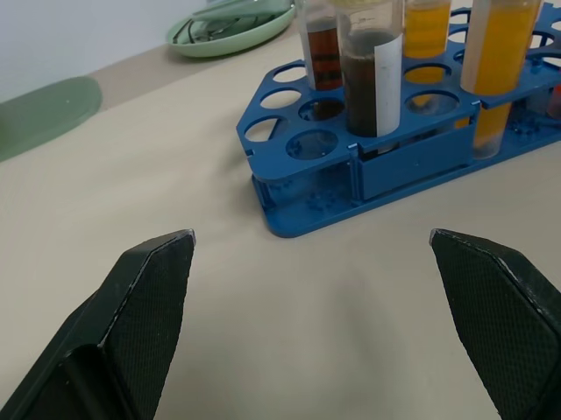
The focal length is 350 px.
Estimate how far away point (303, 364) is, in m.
0.142
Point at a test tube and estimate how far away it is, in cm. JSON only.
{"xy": [369, 24], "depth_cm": 14.6}
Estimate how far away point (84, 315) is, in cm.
6.1
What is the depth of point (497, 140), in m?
0.201
